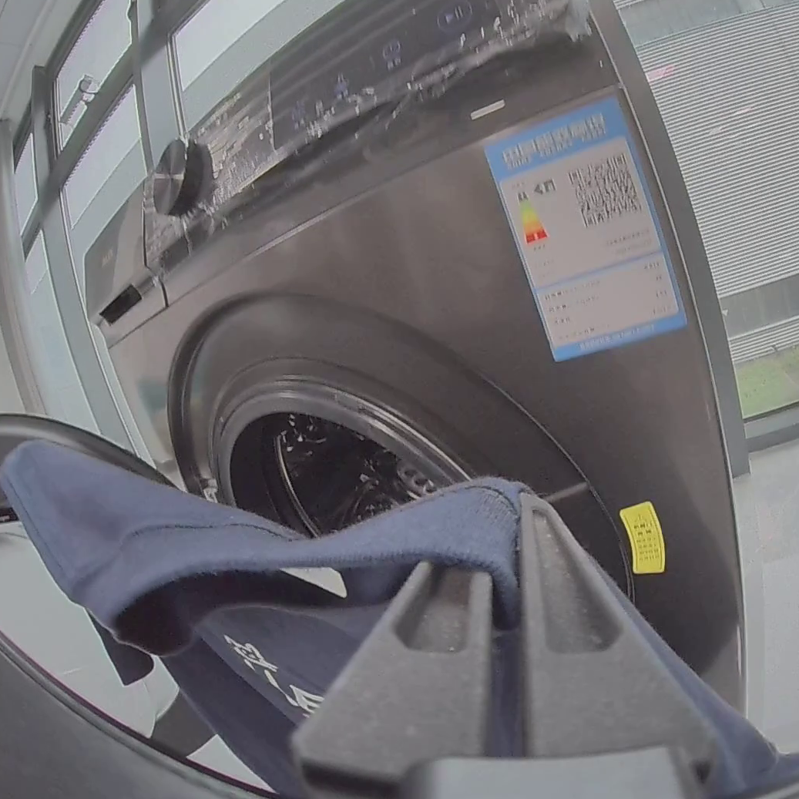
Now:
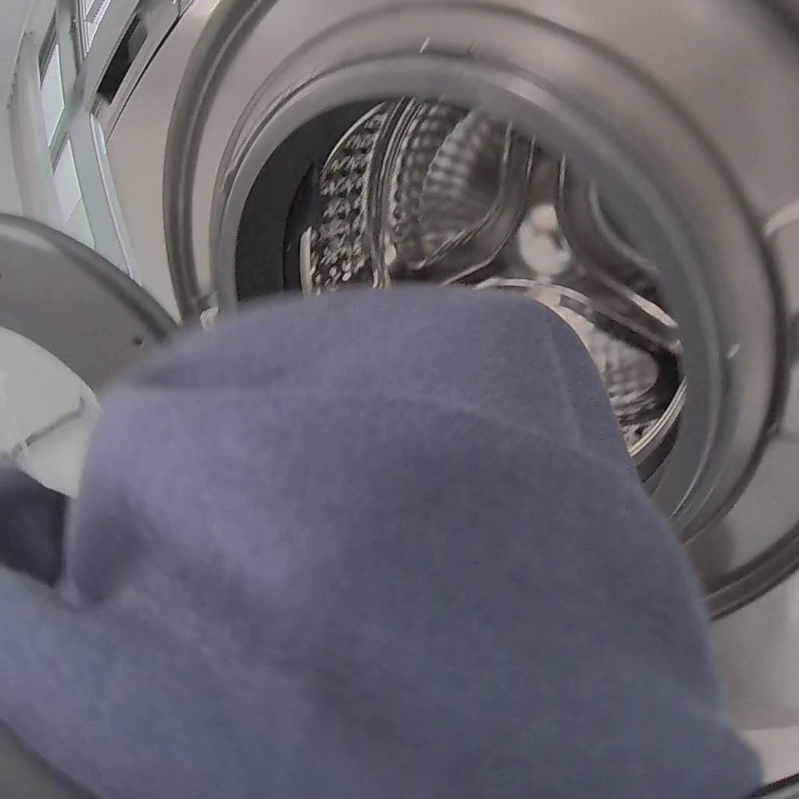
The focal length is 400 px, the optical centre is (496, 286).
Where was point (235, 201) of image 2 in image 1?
[221, 434]
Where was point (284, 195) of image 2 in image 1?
[254, 420]
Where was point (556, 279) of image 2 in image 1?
hidden
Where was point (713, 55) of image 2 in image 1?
[486, 422]
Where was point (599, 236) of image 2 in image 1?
hidden
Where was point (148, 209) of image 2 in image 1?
[148, 410]
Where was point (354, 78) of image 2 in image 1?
[292, 396]
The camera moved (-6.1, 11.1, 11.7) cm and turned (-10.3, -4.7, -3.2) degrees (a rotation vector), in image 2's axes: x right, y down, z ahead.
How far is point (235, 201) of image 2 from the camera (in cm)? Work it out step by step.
Match in image 1: (221, 434)
Lens distortion: too large to triangulate
Depth by eye ≈ 21.4 cm
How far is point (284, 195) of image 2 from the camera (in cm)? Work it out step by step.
Match in image 1: (254, 420)
Lens distortion: too large to triangulate
Depth by eye ≈ 24.3 cm
